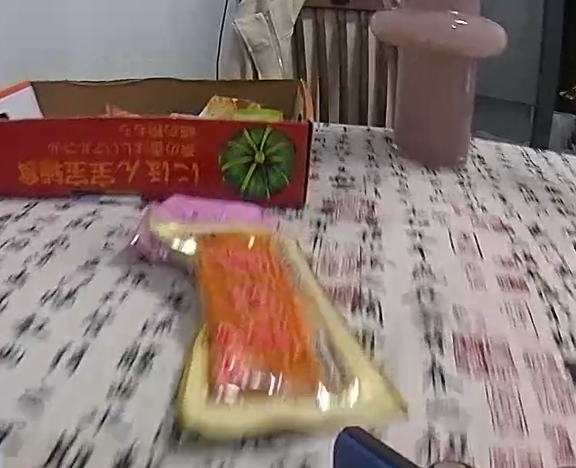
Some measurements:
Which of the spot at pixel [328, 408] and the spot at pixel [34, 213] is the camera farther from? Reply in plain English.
The spot at pixel [34, 213] is further away.
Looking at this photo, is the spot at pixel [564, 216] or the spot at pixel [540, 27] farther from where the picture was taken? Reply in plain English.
The spot at pixel [540, 27] is farther.
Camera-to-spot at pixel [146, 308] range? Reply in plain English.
30.1 centimetres from the camera.
